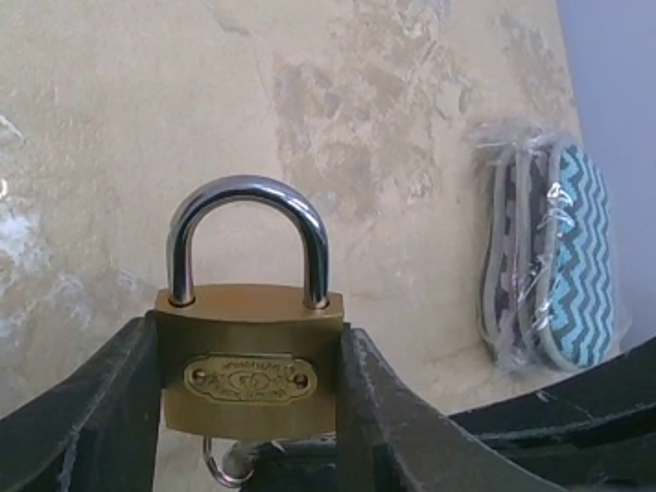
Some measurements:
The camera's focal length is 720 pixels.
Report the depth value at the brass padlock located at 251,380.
Estimated at 142 mm.
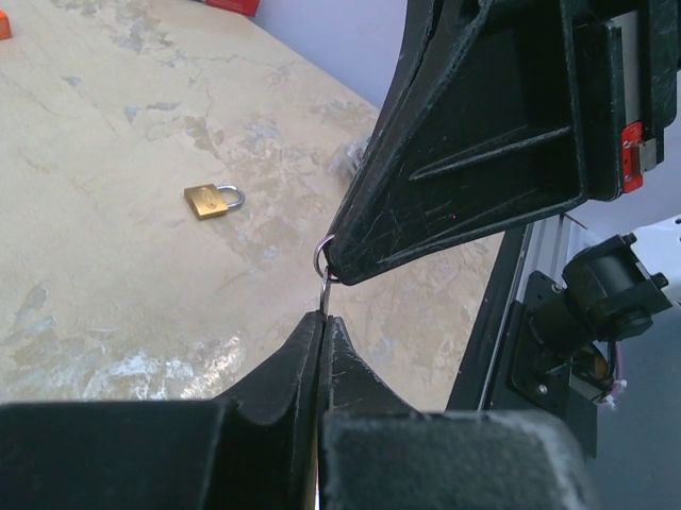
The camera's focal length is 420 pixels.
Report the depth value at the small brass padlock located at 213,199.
Estimated at 418 mm.
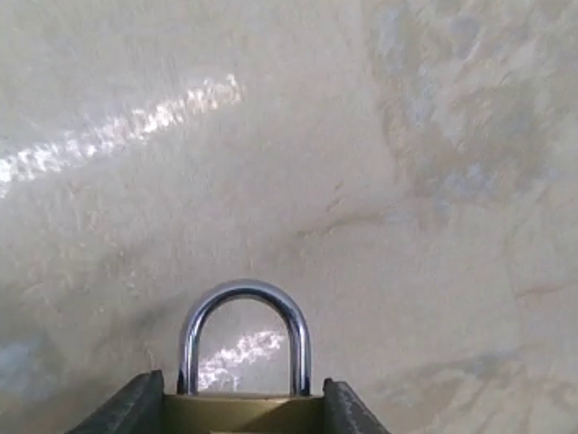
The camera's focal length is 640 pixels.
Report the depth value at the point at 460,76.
Estimated at 237 mm.
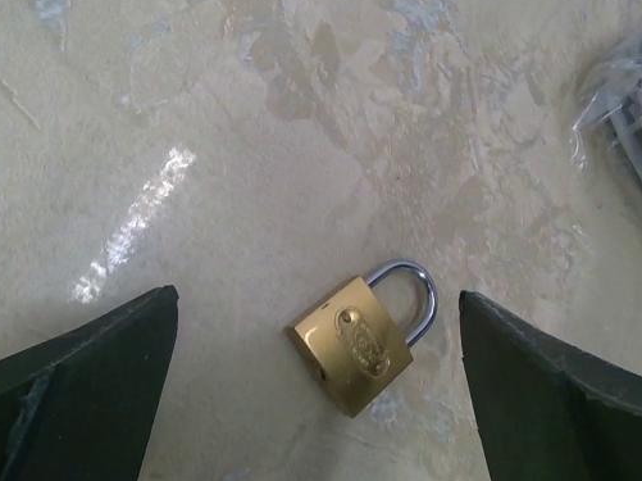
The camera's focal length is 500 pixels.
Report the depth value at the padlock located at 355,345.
Estimated at 168 mm.
